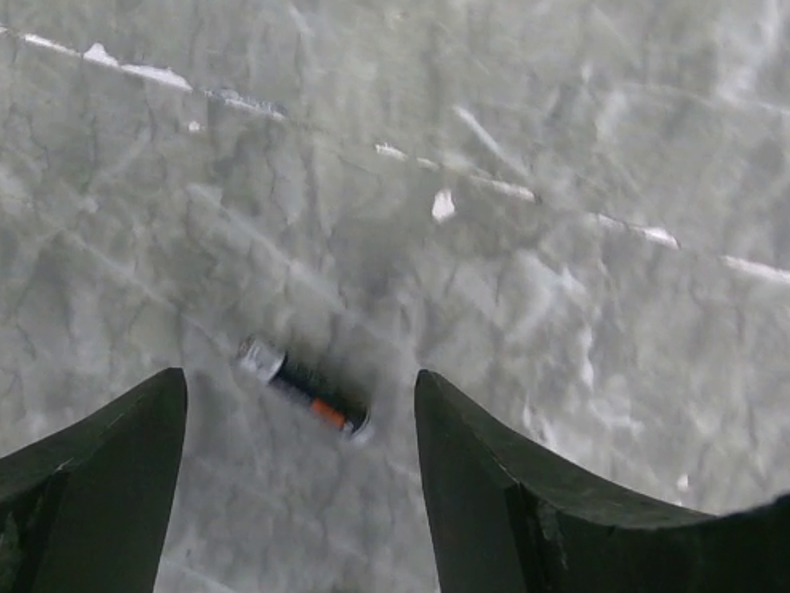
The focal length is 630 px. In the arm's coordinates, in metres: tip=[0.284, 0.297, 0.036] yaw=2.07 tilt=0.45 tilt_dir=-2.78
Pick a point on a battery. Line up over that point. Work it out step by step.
Battery: at (304, 384)
Where the gripper would land: (294, 349)
Gap right in the image ~ 0.003 m
Gap up in the image ~ -0.009 m
Image right, in the arm's axes = (cos(yaw), sin(yaw)) = (cos(2.07), sin(2.07)) = (-0.479, 0.878)
Image up, in the arm's axes = (-sin(yaw), cos(yaw)) = (-0.878, -0.479)
Move = gap right * image right + gap up * image up = 0.003 * (-0.479, 0.878) + (-0.009) * (-0.878, -0.479) = (0.006, 0.007) m
Goal = tip + move = (0.284, 0.297) + (0.006, 0.007) = (0.290, 0.304) m
Distance to move = sqrt(0.006**2 + 0.007**2) = 0.009 m
Lined up to begin with (within 0.02 m)? 0.009 < 0.02, so yes
